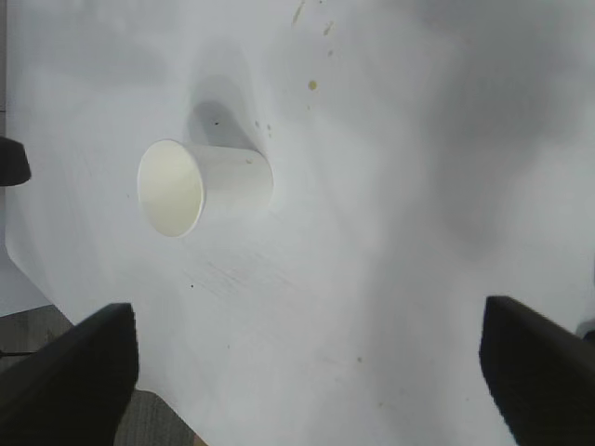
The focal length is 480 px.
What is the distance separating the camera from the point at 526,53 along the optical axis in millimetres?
248

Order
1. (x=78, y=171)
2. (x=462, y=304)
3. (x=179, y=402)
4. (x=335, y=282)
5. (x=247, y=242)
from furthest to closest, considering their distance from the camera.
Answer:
(x=78, y=171)
(x=179, y=402)
(x=247, y=242)
(x=335, y=282)
(x=462, y=304)

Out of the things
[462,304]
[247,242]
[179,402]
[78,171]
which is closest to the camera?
[462,304]

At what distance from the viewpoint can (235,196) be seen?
329mm

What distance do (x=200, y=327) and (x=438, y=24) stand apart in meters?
0.323

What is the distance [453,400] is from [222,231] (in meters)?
0.222

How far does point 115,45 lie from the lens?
0.479 metres

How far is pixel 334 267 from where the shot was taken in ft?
1.117

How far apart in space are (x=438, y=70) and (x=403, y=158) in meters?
0.055

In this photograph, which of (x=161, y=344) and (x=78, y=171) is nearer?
(x=161, y=344)

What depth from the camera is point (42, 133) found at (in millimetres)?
601

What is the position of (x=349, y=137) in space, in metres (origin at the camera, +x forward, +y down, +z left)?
(0.321, -0.050, -0.033)

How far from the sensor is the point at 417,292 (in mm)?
301

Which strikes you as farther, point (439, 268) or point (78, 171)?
point (78, 171)

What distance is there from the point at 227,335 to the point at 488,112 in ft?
0.928

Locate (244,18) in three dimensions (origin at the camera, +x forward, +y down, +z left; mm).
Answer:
(369, -150, 44)

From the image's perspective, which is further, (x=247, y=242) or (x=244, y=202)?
(x=247, y=242)

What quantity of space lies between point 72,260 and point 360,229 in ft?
1.363

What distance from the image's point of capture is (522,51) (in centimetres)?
24.9

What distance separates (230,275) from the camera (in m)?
0.411

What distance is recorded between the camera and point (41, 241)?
2.090 feet

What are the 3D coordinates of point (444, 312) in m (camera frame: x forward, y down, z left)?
(0.292, 0.061, -0.088)

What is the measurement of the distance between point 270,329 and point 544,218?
224 millimetres
